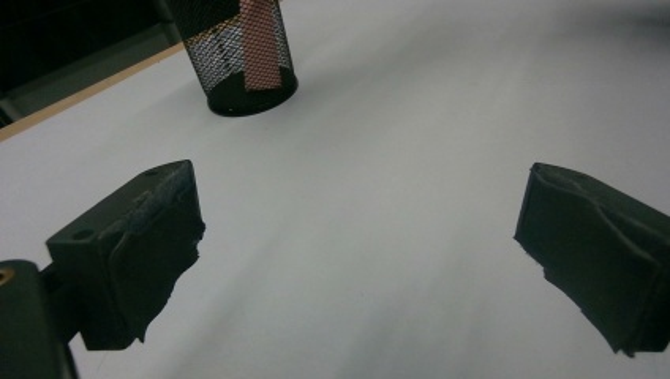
Of the cup at <237, 60> and point <489, 299>, the one nearer the lens is point <489, 299>.
Between point <51, 191> and point <585, 269>, the object deeper in the scene is point <51, 191>.
From point <87, 300> to the cup at <237, 60> it is 23.7 cm.
Point <51, 191> lies at a distance from point <585, 269> of about 31.1 cm.
Measured point to point, point <128, 332> and point <636, 212> are 9.9 cm apart.
Along the camera's viewing axis, point <128, 332> is 6.7 cm out.
